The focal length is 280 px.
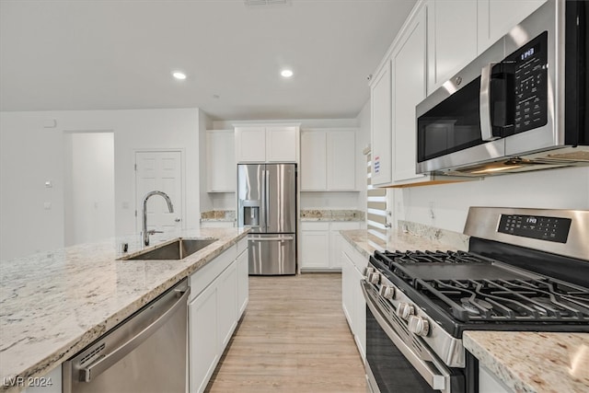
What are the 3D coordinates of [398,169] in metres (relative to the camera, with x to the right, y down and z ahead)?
(0.75, -0.19, 1.98)

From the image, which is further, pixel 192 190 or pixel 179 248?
pixel 192 190

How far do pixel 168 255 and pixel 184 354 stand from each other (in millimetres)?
1005

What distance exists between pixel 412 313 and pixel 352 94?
3.55 m

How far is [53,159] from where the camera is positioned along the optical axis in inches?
180

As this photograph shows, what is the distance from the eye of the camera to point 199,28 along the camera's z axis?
7.87 ft

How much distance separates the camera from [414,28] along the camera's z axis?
171 cm

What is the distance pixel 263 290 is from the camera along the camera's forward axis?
373cm

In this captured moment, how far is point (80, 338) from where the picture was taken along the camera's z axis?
700 mm

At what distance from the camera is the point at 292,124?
461 centimetres

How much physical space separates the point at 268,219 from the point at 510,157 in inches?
147

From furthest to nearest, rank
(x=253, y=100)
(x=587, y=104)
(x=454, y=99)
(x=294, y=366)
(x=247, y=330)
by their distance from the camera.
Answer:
1. (x=253, y=100)
2. (x=247, y=330)
3. (x=294, y=366)
4. (x=454, y=99)
5. (x=587, y=104)

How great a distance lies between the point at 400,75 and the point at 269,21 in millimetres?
1200

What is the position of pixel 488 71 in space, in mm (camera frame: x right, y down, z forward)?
(607, -392, 866)

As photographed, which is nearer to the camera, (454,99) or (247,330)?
(454,99)

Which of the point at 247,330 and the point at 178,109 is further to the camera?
the point at 178,109

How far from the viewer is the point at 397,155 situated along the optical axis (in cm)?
201

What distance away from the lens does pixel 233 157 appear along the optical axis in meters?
4.79

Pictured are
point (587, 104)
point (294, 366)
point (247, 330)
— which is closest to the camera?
point (587, 104)

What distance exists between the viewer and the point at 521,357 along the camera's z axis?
55 centimetres

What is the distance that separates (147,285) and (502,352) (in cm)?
113

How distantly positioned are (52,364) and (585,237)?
1.53 meters

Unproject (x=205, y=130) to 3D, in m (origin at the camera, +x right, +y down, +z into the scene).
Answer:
(-1.54, -1.15, 4.81)
